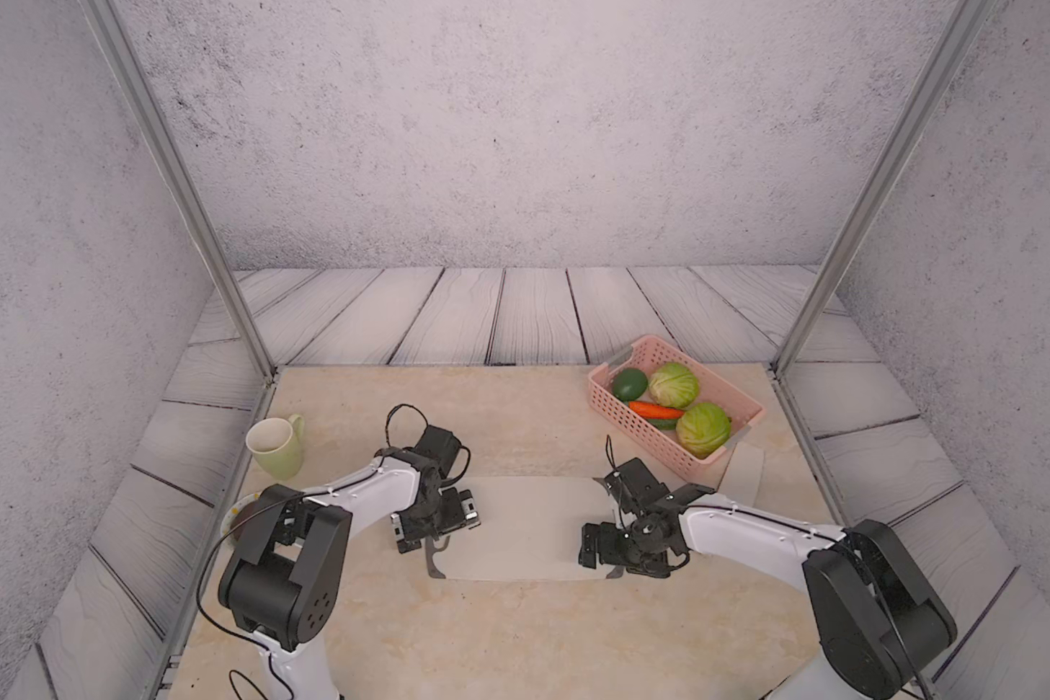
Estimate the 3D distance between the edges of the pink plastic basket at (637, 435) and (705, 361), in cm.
23.2
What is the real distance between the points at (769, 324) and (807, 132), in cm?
41.4
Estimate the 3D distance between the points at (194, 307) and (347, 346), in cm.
32.1
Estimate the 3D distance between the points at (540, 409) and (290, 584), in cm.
73.6
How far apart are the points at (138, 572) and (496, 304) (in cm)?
78.6
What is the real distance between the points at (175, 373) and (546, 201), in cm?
71.3
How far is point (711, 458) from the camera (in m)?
0.976
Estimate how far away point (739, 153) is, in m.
0.913
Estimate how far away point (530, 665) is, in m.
0.827
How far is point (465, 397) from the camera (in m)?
1.190
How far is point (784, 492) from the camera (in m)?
1.027
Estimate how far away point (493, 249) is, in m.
1.049
